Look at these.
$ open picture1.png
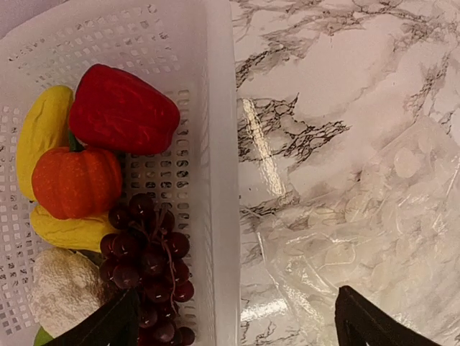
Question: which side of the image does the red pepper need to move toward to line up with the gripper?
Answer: right

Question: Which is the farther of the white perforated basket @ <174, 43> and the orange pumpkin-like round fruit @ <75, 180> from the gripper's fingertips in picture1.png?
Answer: the white perforated basket

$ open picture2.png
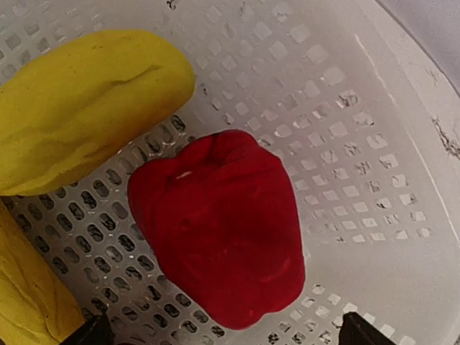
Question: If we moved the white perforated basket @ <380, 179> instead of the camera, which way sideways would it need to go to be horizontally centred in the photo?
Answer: left

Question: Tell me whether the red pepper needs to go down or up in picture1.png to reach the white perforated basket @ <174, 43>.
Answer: up

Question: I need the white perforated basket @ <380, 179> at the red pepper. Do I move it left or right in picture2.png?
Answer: left

